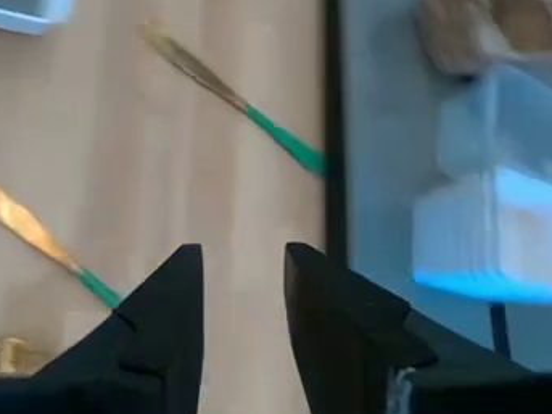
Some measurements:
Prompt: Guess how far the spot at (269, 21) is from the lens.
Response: About 56.0 cm.

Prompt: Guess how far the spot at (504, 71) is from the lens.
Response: About 173.6 cm.

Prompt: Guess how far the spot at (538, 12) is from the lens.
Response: About 198.7 cm.

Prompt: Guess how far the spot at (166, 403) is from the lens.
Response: About 6.2 cm.

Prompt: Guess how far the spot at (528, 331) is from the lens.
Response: About 184.1 cm.

